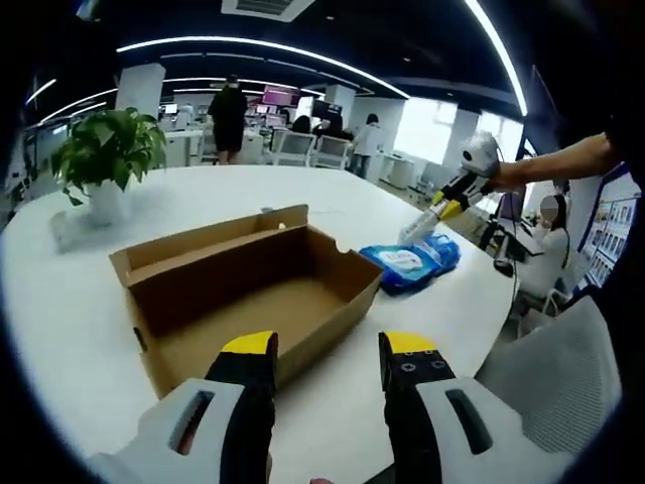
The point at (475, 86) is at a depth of 105.0 in.
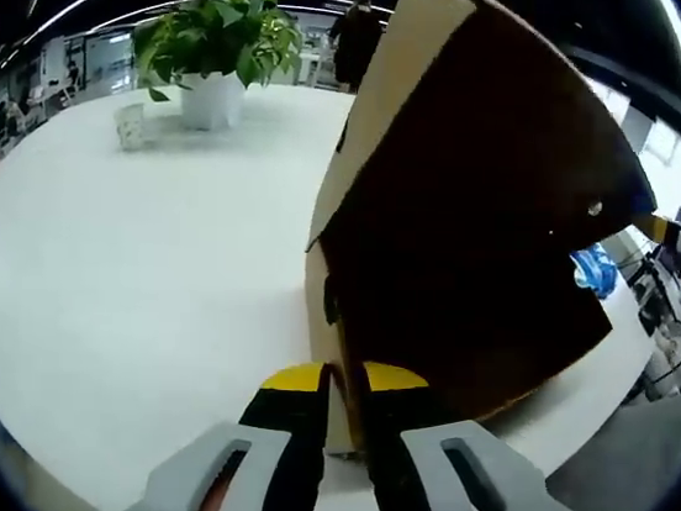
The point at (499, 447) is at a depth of 1.8 in.
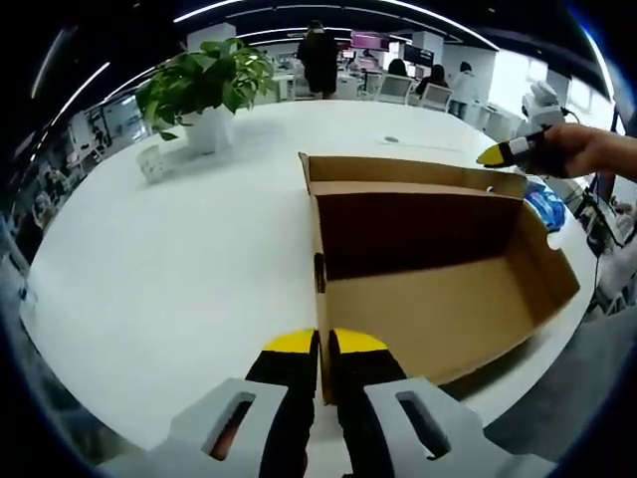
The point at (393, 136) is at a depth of 20.7 in.
